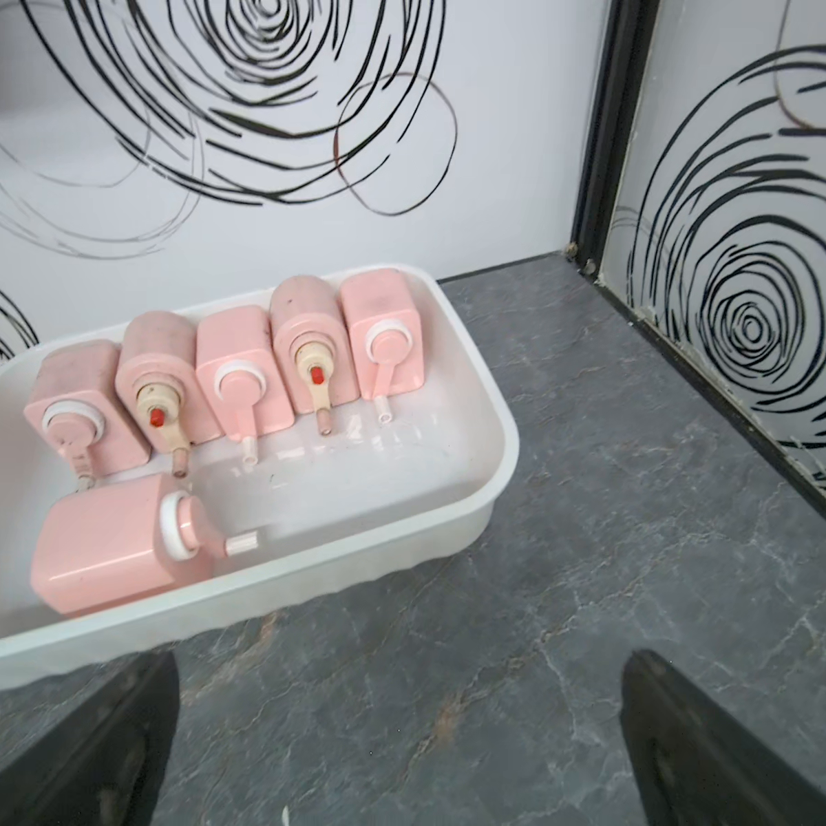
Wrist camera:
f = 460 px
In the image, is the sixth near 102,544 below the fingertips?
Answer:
No.
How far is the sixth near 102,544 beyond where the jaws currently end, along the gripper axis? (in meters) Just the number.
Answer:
0.115
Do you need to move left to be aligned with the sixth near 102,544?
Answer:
Yes.
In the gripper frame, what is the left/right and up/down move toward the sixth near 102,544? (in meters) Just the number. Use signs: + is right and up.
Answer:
(-0.149, -0.071)
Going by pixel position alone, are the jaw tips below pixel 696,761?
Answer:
No.
